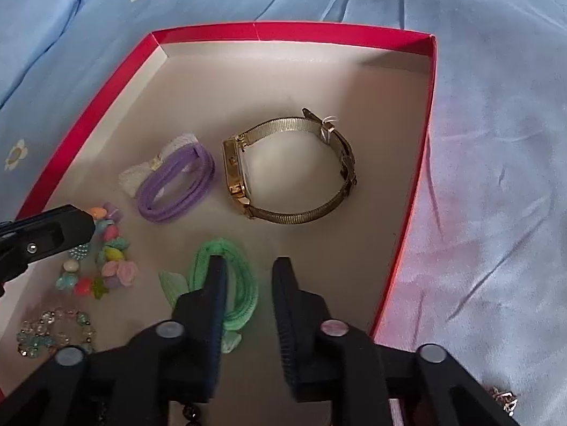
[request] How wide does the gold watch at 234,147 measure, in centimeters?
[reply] About 6 centimeters, judging by the image.
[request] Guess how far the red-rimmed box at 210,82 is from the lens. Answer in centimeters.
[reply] It's 22 centimeters away.
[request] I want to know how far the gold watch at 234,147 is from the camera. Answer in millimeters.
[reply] The depth is 155 millimeters.
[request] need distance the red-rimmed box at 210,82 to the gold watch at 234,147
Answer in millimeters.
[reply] I get 86 millimeters.
